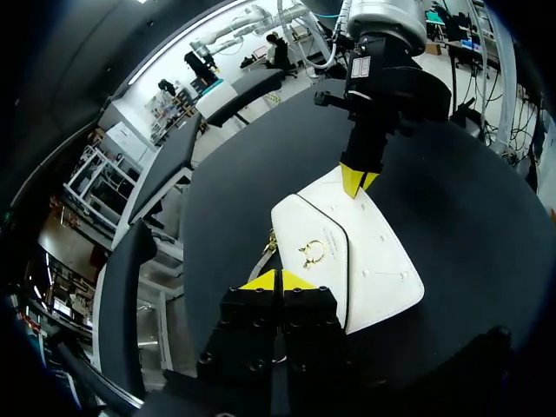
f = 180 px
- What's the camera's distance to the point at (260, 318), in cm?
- Approximately 7.2 cm.
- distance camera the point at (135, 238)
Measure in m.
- Around 0.771 m.
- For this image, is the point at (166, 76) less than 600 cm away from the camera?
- yep
